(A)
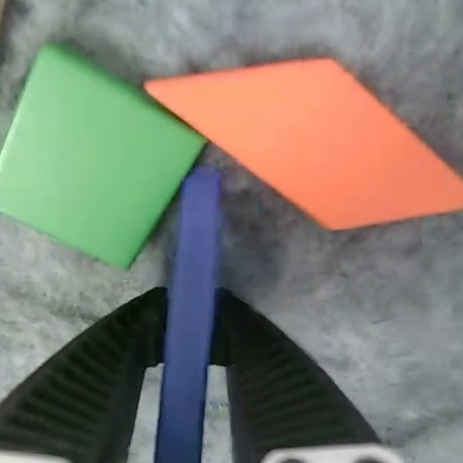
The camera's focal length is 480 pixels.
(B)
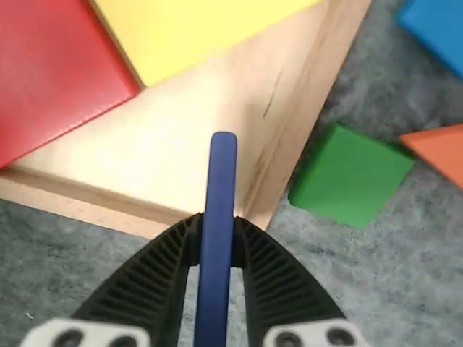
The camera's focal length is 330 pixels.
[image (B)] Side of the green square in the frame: right.
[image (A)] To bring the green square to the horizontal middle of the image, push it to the right.
